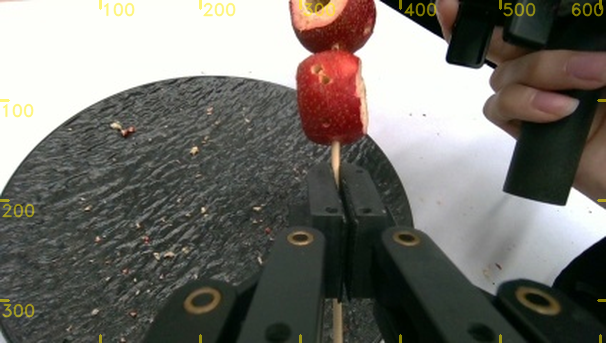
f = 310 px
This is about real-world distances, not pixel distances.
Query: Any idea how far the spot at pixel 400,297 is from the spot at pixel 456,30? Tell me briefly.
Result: Roughly 0.141 m in a straight line.
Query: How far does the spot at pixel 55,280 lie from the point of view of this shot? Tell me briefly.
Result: It's about 0.127 m away.
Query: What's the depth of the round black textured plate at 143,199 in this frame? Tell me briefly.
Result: The depth is 0.167 m.
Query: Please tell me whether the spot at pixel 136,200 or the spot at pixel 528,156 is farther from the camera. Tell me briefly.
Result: The spot at pixel 136,200 lies farther out.
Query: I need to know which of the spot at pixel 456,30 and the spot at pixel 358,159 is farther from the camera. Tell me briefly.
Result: The spot at pixel 358,159 is farther.
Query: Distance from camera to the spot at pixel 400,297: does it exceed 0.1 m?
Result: No.
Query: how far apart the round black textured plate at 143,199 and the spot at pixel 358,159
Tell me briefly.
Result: Roughly 0.134 m in a straight line.
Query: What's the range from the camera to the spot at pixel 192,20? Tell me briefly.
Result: It's about 0.329 m away.
